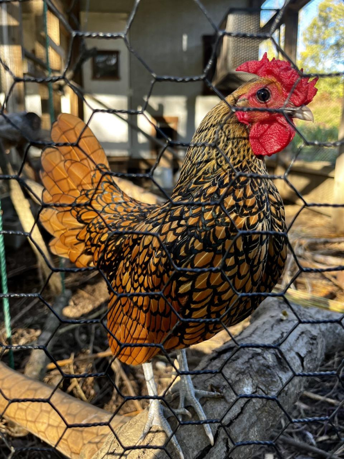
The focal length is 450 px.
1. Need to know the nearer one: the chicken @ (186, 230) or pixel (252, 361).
The chicken @ (186, 230).
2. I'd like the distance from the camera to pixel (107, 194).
~49.9 centimetres.
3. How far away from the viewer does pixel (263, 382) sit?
~40.1 centimetres.
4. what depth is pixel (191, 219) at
~34.0 centimetres.
